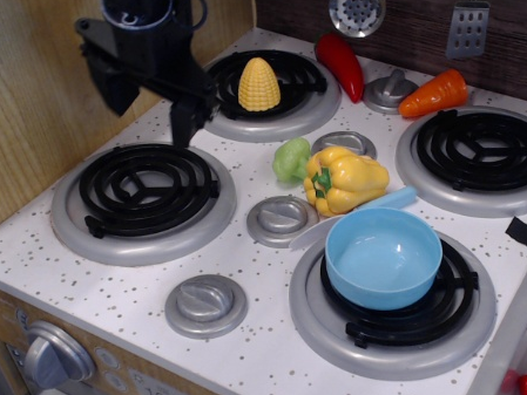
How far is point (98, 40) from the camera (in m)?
0.456
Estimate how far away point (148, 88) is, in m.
0.475
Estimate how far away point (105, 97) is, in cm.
49.5
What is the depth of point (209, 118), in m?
0.471
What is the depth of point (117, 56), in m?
0.453
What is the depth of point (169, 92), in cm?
46.8
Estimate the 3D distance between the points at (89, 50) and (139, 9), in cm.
8.8
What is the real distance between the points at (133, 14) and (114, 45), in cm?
5.4
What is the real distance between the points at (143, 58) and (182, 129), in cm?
5.7
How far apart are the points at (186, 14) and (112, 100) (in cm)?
8.7
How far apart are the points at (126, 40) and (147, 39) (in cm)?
1.9
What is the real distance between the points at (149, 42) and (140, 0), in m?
0.030
